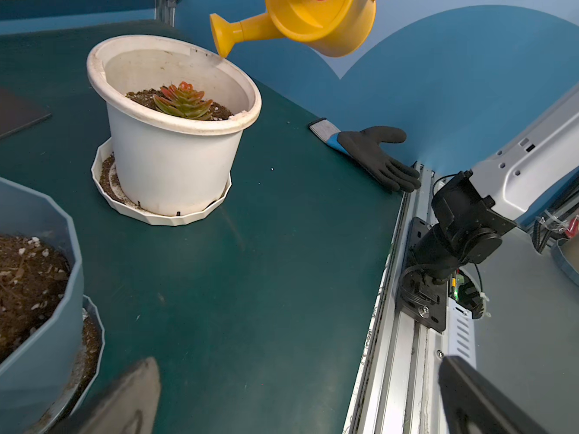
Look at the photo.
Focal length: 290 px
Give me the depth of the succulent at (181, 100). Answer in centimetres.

Approximately 30.9cm

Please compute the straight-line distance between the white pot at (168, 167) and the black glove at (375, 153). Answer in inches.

Approximately 15.8in

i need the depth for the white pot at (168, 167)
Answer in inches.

Approximately 11.4in

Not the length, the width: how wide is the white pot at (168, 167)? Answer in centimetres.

Approximately 15.8cm

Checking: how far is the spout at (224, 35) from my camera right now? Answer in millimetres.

Approximately 327mm

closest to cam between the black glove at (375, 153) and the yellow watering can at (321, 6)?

The yellow watering can

